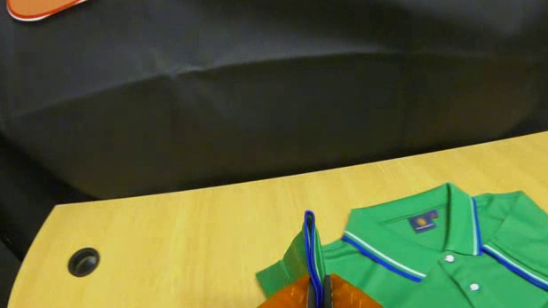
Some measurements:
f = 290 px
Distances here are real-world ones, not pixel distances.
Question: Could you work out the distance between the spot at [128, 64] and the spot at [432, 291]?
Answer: Around 42.4 centimetres.

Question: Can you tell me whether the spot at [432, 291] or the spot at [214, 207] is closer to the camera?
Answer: The spot at [432, 291].

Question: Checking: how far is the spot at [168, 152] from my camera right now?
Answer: Around 37.3 centimetres.

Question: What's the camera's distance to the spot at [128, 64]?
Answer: Around 30.4 centimetres.

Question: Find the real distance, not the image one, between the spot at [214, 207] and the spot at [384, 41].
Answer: Around 31.9 centimetres.

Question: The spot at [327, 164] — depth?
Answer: Around 40.7 centimetres.

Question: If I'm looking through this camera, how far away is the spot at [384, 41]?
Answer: Around 30.8 centimetres.

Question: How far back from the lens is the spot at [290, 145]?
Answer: Around 38.4 centimetres.

